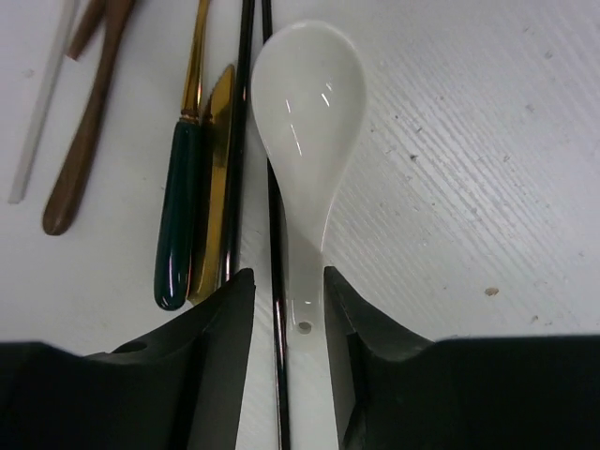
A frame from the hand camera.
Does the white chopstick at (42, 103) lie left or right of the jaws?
left
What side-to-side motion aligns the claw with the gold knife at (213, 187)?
left: 3.2cm
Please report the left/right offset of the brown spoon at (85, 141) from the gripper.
left: 8.5cm
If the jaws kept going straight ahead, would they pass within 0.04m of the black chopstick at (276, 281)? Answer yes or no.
yes
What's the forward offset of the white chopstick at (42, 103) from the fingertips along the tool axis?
6.0cm
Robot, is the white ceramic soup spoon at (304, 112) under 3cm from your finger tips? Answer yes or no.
no
